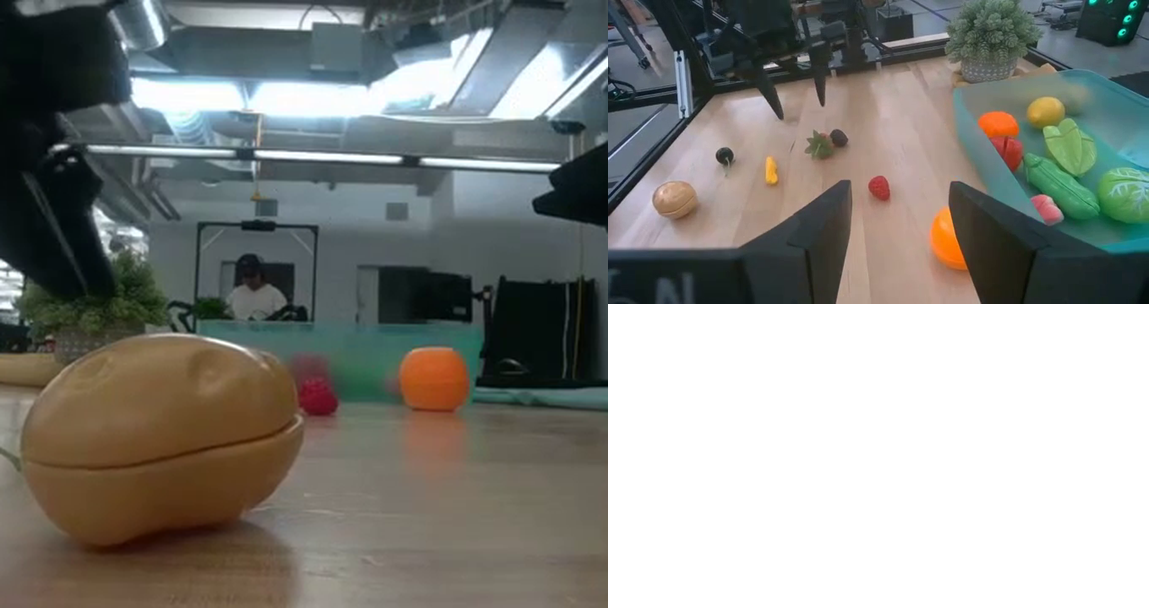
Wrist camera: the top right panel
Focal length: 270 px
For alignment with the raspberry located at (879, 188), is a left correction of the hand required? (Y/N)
Y
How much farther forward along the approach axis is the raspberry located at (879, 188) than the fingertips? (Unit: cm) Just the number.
18.1
